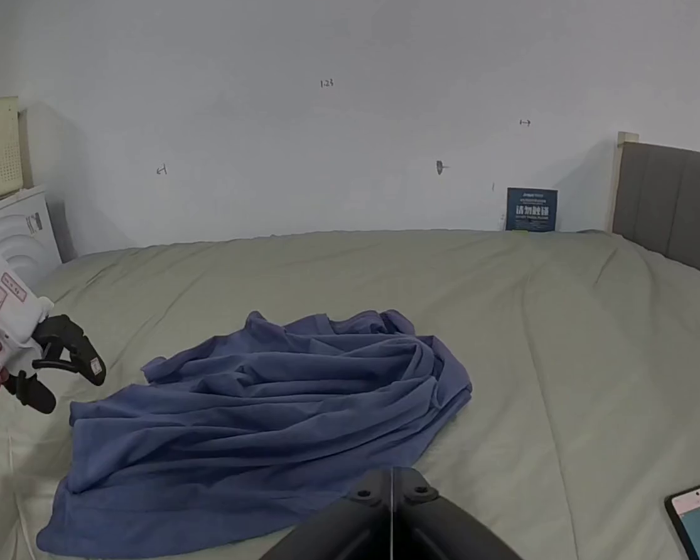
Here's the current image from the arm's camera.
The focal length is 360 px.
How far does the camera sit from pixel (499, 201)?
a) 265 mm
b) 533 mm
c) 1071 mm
c) 1071 mm

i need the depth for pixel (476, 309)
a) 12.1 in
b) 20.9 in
b) 20.9 in

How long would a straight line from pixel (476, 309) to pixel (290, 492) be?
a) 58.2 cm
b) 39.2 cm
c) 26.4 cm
b) 39.2 cm

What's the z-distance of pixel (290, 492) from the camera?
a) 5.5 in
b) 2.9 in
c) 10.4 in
c) 10.4 in

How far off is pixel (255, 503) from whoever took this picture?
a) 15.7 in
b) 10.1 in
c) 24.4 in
b) 10.1 in

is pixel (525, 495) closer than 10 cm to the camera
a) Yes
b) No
b) No

